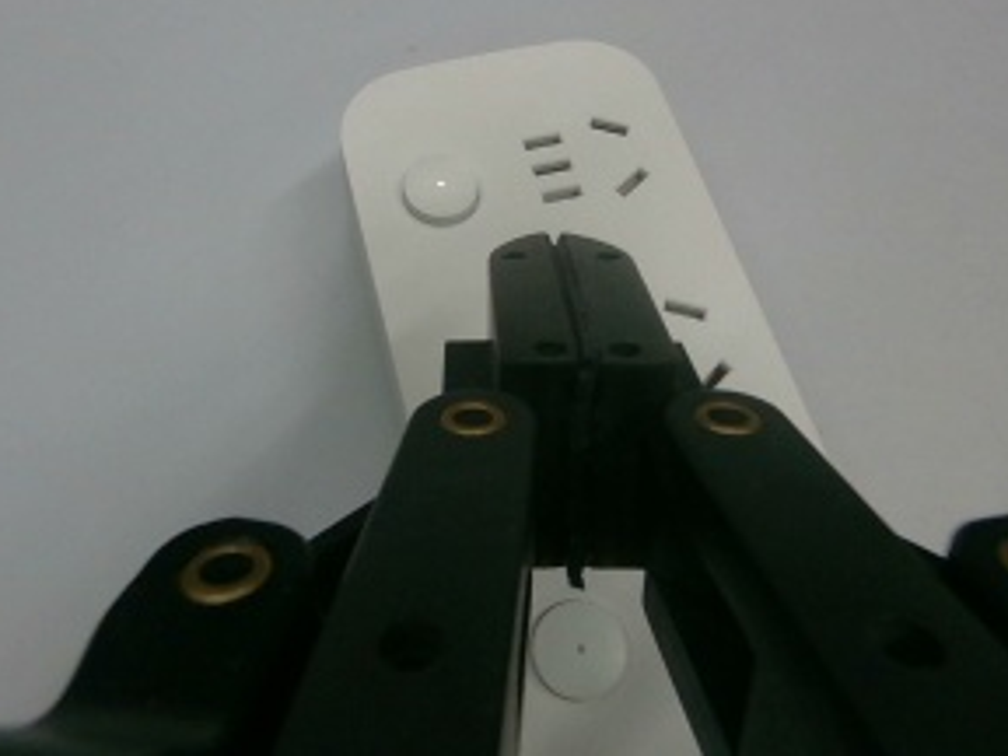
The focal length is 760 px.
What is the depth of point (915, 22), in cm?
21.4
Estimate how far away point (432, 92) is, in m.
0.159
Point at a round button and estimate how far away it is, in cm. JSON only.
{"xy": [442, 187], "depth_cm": 14.8}
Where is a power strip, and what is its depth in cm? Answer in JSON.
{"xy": [509, 145], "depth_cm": 15.4}
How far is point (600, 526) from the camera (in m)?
0.087
